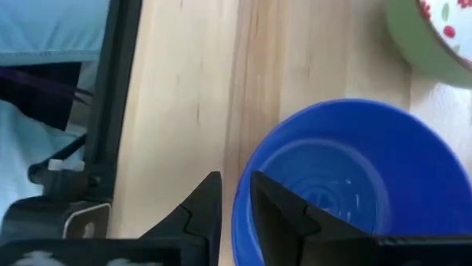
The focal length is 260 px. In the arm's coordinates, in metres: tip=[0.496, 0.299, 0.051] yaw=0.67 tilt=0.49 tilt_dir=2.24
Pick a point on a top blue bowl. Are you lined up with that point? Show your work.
Top blue bowl: at (353, 154)
Spot straight below the gripper: (234, 183)
Error right in the picture ≈ 0.071 m
Error up in the picture ≈ 0.018 m
Picture right, in the arm's axes = (cos(yaw), sin(yaw)) = (cos(0.67), sin(0.67)) = (0.784, 0.621)
Picture up, in the arm's axes = (-sin(yaw), cos(yaw)) = (-0.621, 0.784)
Move = error right * picture right + error up * picture up = 0.071 * (0.784, 0.621) + 0.018 * (-0.621, 0.784) = (0.044, 0.058) m
New position = tip + move = (0.496, 0.299) + (0.044, 0.058) = (0.540, 0.357) m
Distance to move = sqrt(0.044^2 + 0.058^2) = 0.073 m
Lined up (within 0.02 m)? 0.073 >= 0.02, so no
